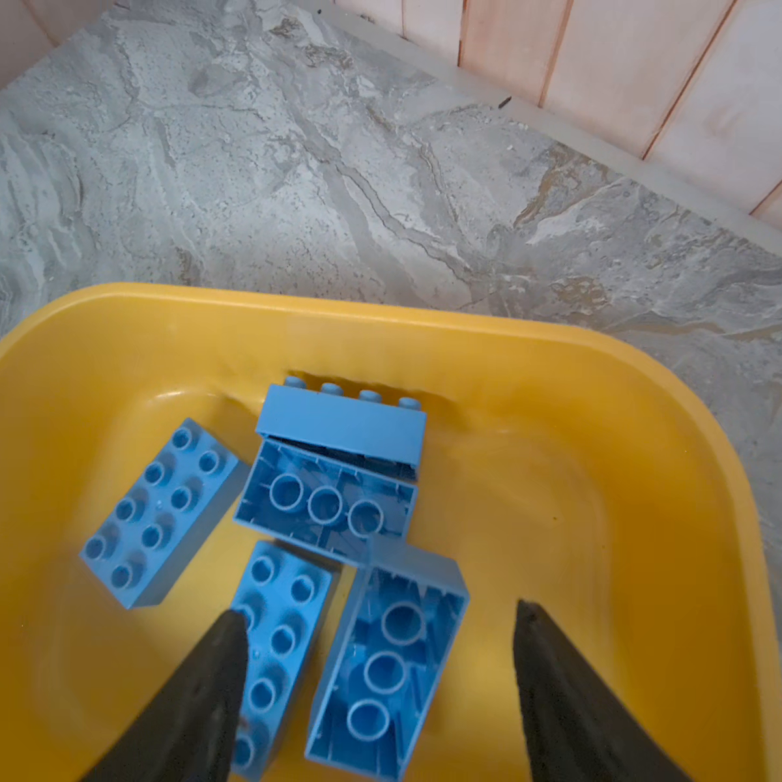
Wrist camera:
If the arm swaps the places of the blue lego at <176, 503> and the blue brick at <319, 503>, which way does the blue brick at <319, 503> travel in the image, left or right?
Left
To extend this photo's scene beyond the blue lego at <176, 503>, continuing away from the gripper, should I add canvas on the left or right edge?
Left
